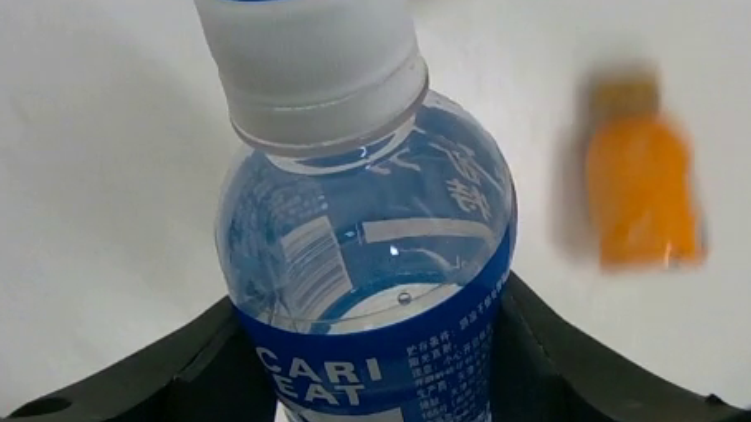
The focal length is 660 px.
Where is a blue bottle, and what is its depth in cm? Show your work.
Pixel: (363, 224)
Opposite edges: (223, 271), (513, 244)
Size in the image = √((513 - 223)² + (271 - 244)²) = 291 px
Actual size ≈ 4.9 cm
Depth = focal length · actual size / size in the image = 660 · 4.9 / 291 = 11.1 cm
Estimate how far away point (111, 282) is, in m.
0.396
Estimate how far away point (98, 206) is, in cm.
39.0
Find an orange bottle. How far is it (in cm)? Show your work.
Pixel: (639, 192)
Opposite edges: (583, 176), (691, 160)
Size in the image = √((691 - 583)² + (176 - 160)²) = 109 px
Actual size ≈ 6.2 cm
Depth = focal length · actual size / size in the image = 660 · 6.2 / 109 = 37.5 cm
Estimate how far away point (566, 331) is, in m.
0.100
